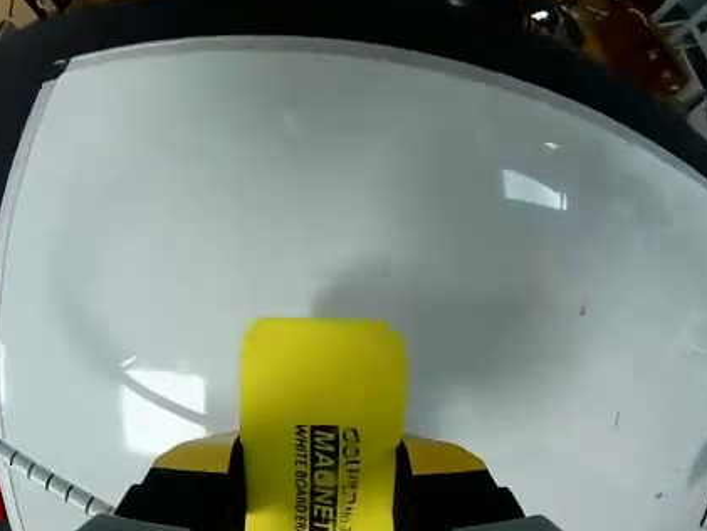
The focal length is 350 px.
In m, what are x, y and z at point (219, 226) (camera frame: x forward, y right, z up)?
(0.174, -0.069, 0.021)

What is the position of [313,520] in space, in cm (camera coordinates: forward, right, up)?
(8.2, -1.0, -7.2)

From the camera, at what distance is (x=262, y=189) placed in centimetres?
18.0

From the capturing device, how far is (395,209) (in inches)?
7.33

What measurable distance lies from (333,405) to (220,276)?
0.10m

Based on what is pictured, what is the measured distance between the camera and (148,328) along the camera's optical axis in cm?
16.1

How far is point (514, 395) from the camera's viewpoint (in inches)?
7.03

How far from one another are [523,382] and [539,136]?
0.521ft

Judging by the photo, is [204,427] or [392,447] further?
[204,427]

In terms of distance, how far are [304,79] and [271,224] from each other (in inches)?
3.72

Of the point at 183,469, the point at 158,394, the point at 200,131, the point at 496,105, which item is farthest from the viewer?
the point at 496,105

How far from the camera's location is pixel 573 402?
0.18 metres

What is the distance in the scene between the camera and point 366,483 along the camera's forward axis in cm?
8.6

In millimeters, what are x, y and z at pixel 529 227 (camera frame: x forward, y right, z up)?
(195, 107, 24)

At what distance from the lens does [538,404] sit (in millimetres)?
180

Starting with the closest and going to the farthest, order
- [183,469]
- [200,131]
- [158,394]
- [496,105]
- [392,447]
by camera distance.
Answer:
1. [183,469]
2. [392,447]
3. [158,394]
4. [200,131]
5. [496,105]

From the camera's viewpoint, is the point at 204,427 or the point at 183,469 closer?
the point at 183,469

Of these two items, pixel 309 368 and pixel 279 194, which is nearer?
pixel 309 368

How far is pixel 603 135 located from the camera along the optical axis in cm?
21.9

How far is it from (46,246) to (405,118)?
0.772 feet

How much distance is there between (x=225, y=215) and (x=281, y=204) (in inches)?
1.17

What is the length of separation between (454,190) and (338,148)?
0.07m

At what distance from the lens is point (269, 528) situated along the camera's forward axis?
0.262 feet
